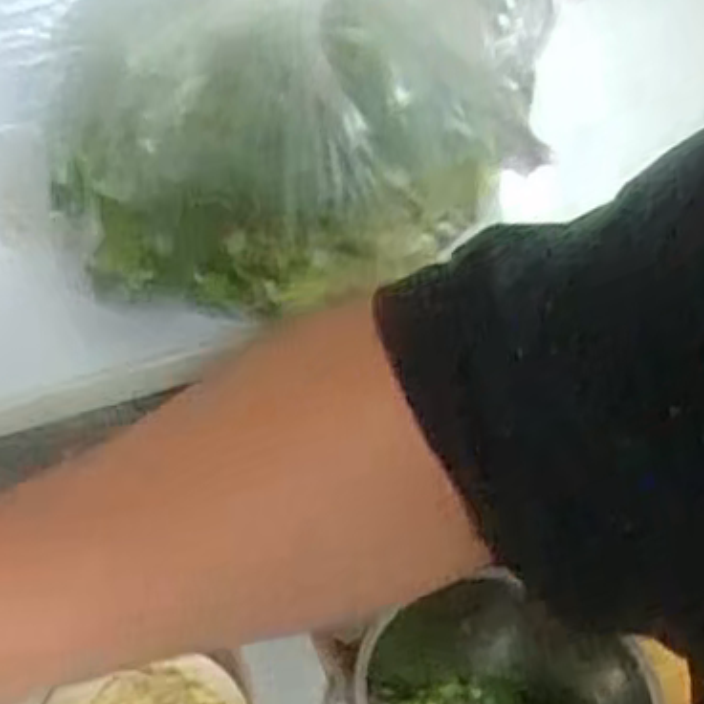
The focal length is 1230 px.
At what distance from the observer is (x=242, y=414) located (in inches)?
15.92

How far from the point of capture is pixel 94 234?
1.730 feet

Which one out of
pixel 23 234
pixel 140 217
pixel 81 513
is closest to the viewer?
pixel 81 513

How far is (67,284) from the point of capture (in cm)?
56.6

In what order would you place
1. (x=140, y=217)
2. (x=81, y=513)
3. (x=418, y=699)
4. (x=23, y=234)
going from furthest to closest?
(x=418, y=699) > (x=23, y=234) > (x=140, y=217) > (x=81, y=513)

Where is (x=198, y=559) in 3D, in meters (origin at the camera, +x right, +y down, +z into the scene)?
(-0.050, 0.068, 0.396)

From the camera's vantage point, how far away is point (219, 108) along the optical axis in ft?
1.68

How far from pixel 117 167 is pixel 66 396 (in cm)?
9.8

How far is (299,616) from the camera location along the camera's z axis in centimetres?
41.8

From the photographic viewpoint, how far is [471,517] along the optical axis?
1.380 feet

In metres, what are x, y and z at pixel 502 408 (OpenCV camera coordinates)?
(0.049, 0.019, 0.408)

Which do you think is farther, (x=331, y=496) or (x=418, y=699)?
(x=418, y=699)

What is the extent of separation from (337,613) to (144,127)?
21.3 cm

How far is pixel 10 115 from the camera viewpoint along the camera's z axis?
1.803ft

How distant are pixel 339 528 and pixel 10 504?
0.11m

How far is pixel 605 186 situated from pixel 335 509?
0.51 m

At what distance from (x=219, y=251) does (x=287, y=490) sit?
0.547 ft

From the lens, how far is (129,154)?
19.90 inches

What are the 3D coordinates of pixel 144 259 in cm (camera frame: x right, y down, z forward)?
(-8.9, -3.9, 53.1)

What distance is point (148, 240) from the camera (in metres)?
0.53

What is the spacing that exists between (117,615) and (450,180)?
0.837 ft
